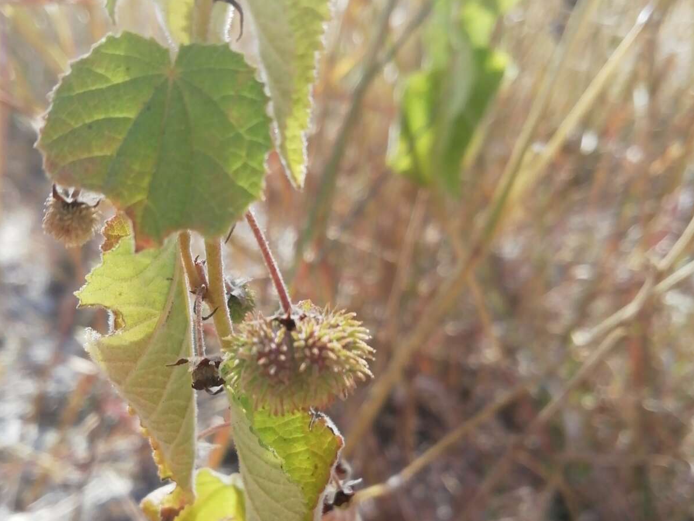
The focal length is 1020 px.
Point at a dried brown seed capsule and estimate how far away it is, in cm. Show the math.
Position in the image: (297, 358)
Opposite edges: (220, 369), (371, 347)
Size in pixels = sqrt((371 - 220)^2 + (369 - 347)^2) = 153 px
Real size ≈ 2.0 cm
Distance from the camera = focal length * real size / size in pixels = 1020 * 2.0 / 153 = 13.3 cm
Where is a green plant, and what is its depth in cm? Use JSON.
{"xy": [207, 184], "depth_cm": 12.7}
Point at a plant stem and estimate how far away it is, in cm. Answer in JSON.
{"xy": [202, 38], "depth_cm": 13.4}
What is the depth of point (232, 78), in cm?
12.7
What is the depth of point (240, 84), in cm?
12.7
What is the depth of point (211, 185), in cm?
12.6
